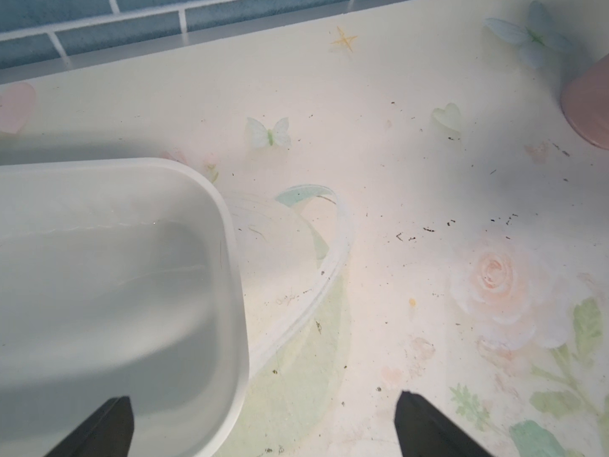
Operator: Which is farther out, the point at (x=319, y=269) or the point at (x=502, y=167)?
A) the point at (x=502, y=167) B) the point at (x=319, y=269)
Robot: A
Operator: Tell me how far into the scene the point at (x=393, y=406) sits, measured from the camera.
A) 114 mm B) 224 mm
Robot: B
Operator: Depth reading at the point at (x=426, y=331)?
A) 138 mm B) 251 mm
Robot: B
